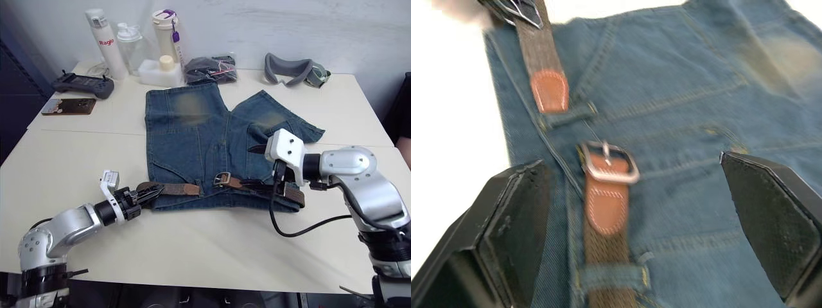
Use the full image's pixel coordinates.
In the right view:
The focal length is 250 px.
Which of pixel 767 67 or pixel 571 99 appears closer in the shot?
pixel 571 99

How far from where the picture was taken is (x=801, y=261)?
0.062m

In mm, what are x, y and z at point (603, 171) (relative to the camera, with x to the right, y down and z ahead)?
(-9, 13, 184)

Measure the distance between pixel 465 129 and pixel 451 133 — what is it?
0.036 feet

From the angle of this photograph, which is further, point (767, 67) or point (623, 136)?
point (767, 67)

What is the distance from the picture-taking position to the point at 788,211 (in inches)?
2.56

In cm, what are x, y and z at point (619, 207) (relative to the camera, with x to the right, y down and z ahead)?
(0.3, 3.9, 18.0)

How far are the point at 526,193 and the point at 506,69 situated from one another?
0.640 feet

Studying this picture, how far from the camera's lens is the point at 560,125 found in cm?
21.3

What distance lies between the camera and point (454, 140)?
0.197 m

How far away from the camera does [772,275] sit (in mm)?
72

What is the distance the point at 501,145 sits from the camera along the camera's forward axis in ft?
0.665

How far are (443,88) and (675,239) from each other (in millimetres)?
235

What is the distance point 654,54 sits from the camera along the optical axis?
294 millimetres

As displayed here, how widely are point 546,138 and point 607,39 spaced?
0.150m

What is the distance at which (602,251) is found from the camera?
0.540 feet

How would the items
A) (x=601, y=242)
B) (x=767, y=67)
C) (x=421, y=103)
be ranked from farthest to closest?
(x=767, y=67), (x=421, y=103), (x=601, y=242)
